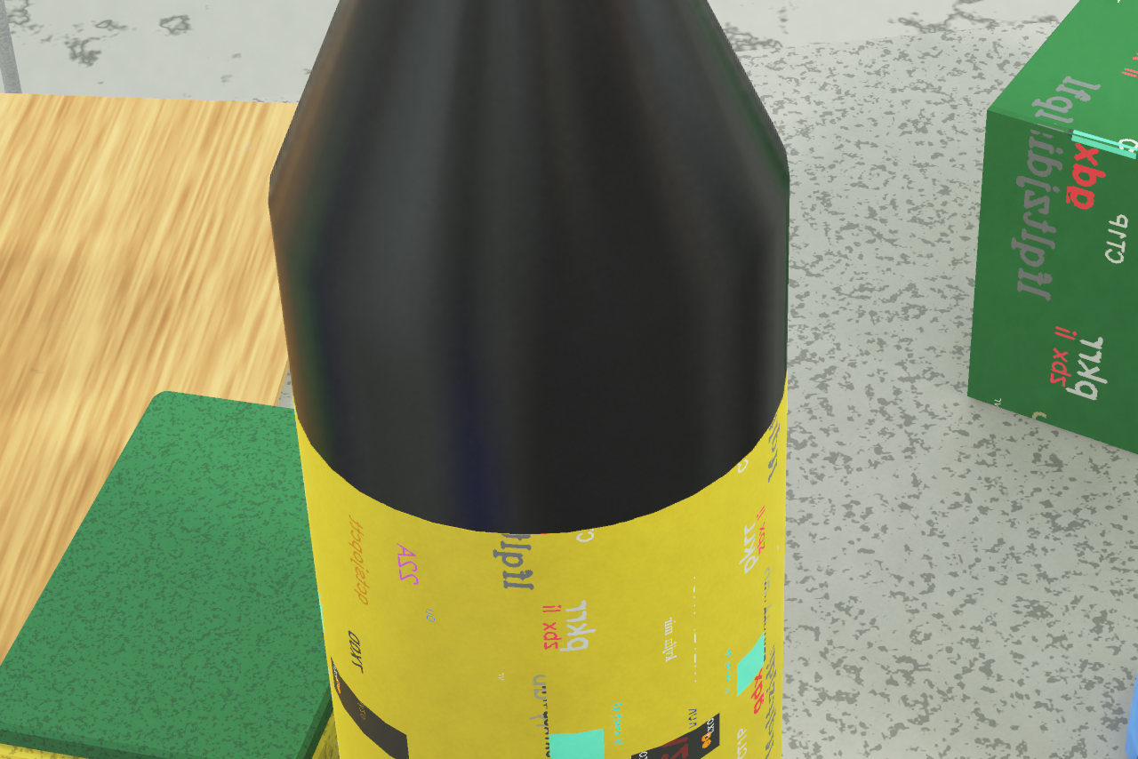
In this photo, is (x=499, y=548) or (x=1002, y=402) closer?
(x=499, y=548)

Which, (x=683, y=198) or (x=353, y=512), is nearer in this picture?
(x=683, y=198)

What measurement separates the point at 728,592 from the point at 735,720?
30 millimetres

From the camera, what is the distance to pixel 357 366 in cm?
39.9

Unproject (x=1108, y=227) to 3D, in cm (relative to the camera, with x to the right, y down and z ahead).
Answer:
(11.5, -3.3, 60.7)

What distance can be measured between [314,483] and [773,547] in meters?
0.07

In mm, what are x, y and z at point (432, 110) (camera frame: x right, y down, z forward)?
(-18, -36, 378)

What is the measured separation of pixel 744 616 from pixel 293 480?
0.17 metres

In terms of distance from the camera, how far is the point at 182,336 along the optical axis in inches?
26.86

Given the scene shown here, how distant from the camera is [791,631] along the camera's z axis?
0.60 metres

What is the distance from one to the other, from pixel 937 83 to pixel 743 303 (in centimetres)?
37.1

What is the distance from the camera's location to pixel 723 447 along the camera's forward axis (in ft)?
1.35

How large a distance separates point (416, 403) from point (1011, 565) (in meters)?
0.25

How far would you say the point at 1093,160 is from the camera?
59.9 cm

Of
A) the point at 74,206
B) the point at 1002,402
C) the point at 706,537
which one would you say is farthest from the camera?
the point at 74,206

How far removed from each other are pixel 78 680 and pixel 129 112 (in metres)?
0.25

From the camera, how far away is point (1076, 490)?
632 millimetres

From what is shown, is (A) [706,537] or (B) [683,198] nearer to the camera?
(B) [683,198]

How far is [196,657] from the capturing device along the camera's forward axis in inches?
21.60

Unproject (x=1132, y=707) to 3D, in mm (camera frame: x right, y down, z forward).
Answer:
(113, 66, 571)

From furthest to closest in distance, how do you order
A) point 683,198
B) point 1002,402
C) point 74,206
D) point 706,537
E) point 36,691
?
point 74,206 > point 1002,402 > point 36,691 > point 706,537 > point 683,198

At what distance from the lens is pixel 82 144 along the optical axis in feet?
2.45

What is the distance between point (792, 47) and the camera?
0.77 meters
